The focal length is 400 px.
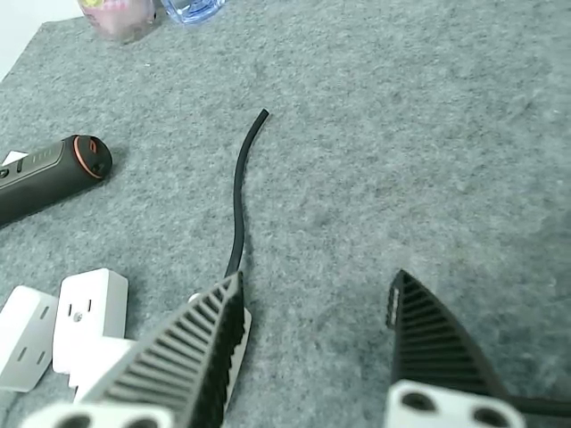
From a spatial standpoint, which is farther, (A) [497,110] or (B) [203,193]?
(B) [203,193]

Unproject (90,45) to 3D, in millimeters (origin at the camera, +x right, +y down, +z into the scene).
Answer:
(-201, -176, 421)

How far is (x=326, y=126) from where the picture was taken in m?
0.250

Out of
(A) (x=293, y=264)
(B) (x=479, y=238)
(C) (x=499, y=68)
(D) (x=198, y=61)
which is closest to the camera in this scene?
(B) (x=479, y=238)

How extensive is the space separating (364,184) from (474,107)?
0.245 ft

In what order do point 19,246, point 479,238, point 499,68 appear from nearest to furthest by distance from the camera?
1. point 479,238
2. point 499,68
3. point 19,246

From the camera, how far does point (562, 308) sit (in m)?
0.158

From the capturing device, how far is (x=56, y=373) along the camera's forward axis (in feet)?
0.710

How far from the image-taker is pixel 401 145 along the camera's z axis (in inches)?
8.83

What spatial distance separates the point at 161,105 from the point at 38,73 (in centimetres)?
20.3

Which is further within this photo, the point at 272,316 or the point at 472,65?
the point at 472,65

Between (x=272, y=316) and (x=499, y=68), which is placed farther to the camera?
(x=499, y=68)

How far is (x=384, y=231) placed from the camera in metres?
0.199

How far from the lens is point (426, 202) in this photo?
201 mm

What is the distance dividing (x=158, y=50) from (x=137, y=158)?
0.436ft

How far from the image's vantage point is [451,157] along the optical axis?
21.0cm

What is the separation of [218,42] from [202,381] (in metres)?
0.320

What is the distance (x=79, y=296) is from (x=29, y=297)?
0.086 ft

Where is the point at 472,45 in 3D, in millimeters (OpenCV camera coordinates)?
(116, -104, 248)

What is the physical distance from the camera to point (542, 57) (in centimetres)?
22.6

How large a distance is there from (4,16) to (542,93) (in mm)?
562

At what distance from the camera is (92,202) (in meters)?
0.282

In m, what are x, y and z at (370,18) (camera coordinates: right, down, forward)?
(0.063, -0.143, 0.295)
